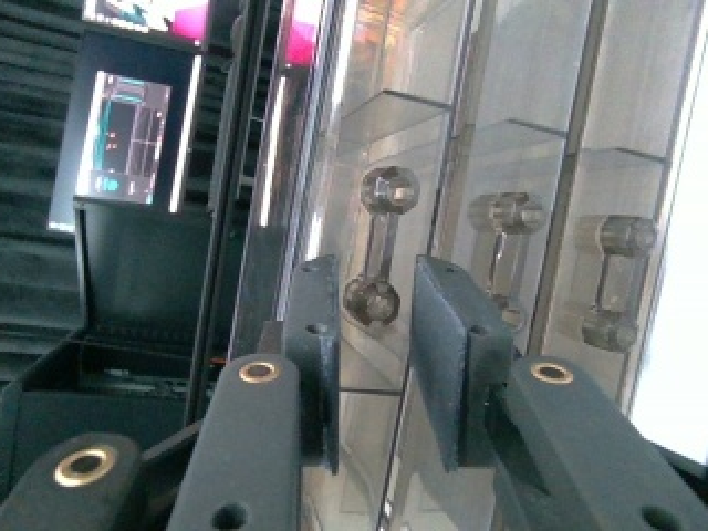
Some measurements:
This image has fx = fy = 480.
In this image, the depth of the black case located at [120, 332] is roughly 4.7 feet.
Relative to the camera, the surface at [113, 87] sits at a depth of 4.7 feet.
The depth of the lit screen located at [131, 133] is 4.7 feet.
The depth of the surface at [175, 284] is 4.6 feet.
distance from the lit screen located at [131, 133] to the black case located at [120, 332] is roughly 2.0 feet
